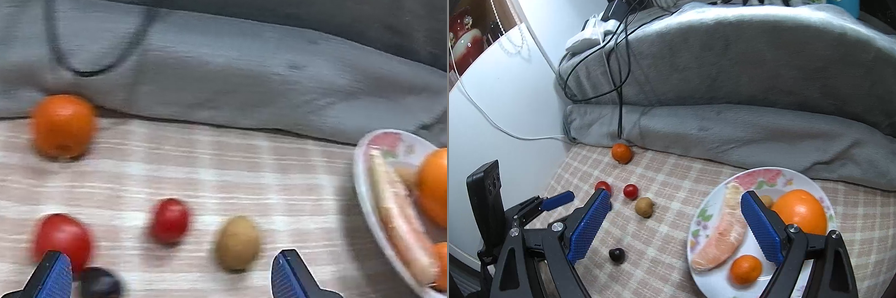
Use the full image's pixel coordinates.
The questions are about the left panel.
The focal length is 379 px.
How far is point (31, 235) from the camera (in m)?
0.195
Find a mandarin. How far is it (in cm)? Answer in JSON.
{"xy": [63, 126], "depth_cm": 21.6}
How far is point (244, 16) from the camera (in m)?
0.282
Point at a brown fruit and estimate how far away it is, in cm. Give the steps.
Position in the image: (238, 243)
Edge pixels: (231, 273), (245, 216)
Span in the image = sqrt((245 - 231)**2 + (273 - 216)**2) = 59 px
Physical span ~ 3.3 cm
Distance = focal length * physical span / span in the image = 379 * 3.3 / 59 = 21.2 cm
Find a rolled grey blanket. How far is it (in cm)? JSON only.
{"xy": [158, 76], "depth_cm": 25.2}
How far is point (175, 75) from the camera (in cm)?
25.4
